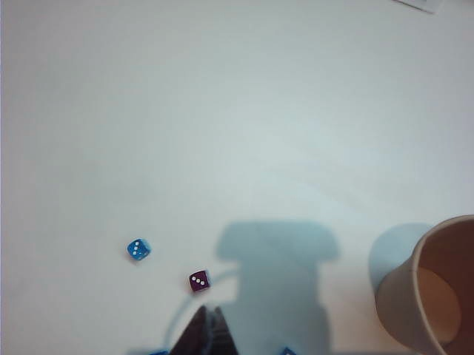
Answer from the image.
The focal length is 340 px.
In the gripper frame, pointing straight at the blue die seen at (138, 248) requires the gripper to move down.
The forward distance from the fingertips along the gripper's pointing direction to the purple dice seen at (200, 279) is 100 mm.
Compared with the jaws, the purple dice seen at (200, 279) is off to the left.
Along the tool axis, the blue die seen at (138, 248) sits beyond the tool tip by 120 mm.
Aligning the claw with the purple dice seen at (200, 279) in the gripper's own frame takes 22 mm left and 102 mm down.
